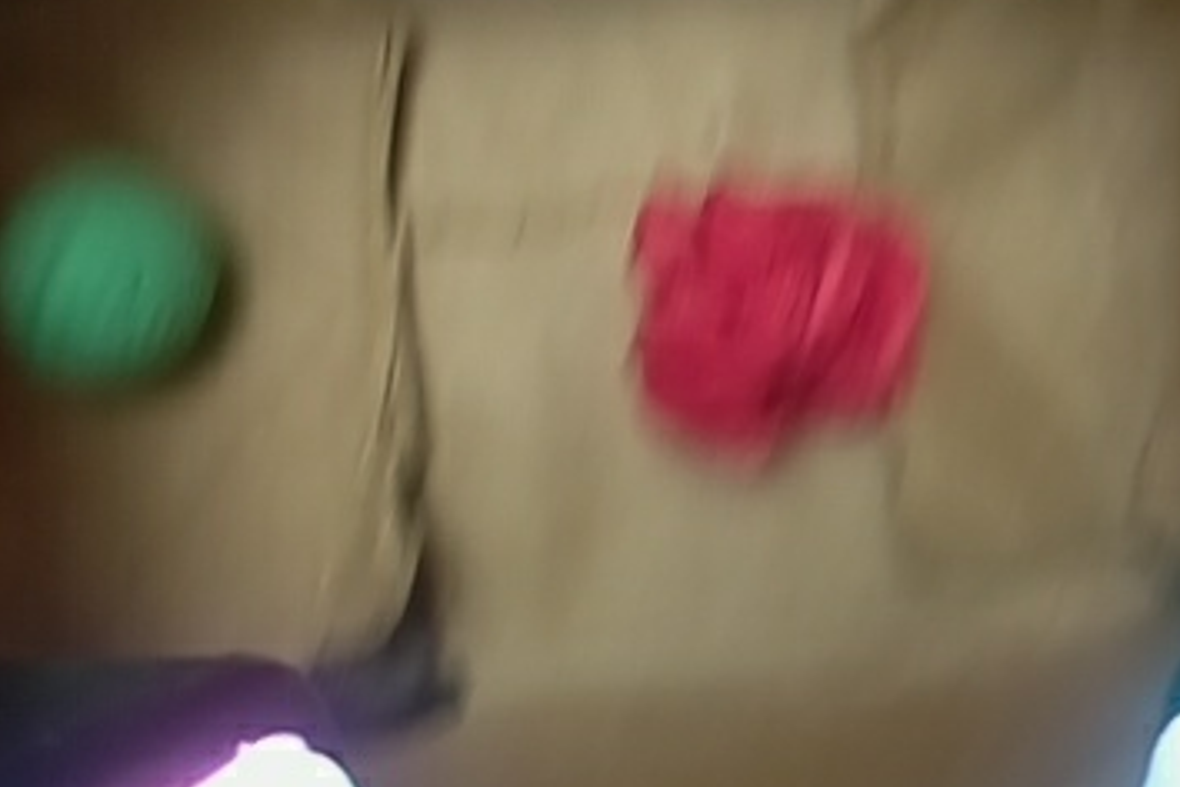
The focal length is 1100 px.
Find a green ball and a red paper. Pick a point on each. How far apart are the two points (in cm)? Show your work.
Green ball: pixel (105, 278), depth ≈ 20.5 cm
Red paper: pixel (778, 318), depth ≈ 20.6 cm
Difference across the image ≈ 12.8 cm
Depth difference = 20.6 - 20.5 = 0.1 cm
Total distance = sqrt(difference across the image^2 + depth difference^2) = sqrt(12.8^2 + 0.1^2) = 12.8 cm
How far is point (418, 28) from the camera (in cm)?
23.5
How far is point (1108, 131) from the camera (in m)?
0.240
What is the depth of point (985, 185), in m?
0.241
